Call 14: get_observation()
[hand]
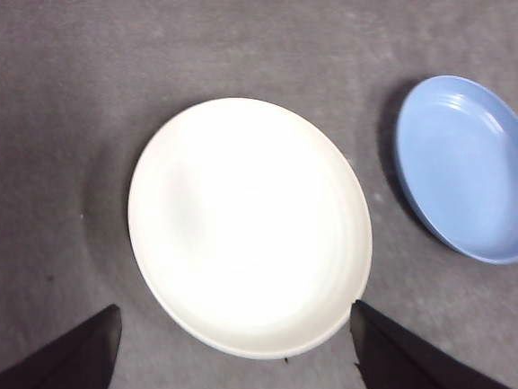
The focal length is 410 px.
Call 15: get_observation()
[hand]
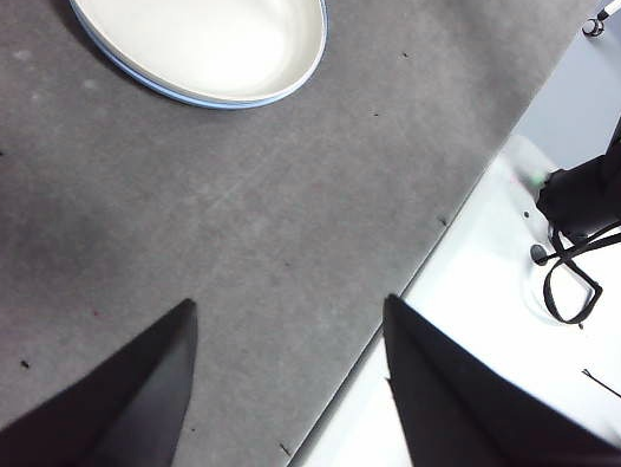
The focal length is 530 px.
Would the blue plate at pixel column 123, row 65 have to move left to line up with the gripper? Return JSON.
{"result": false}
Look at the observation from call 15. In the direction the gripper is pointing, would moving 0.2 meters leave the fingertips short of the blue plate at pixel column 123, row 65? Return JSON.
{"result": true}
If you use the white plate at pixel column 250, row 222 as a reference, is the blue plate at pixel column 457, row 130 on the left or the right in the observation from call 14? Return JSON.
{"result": "right"}
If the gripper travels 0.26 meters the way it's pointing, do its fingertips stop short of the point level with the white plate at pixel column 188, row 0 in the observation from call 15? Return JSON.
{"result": true}
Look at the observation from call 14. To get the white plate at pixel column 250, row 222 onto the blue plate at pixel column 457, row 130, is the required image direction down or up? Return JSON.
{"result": "up"}
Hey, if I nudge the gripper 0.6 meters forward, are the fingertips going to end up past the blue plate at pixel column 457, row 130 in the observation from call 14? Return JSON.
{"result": true}
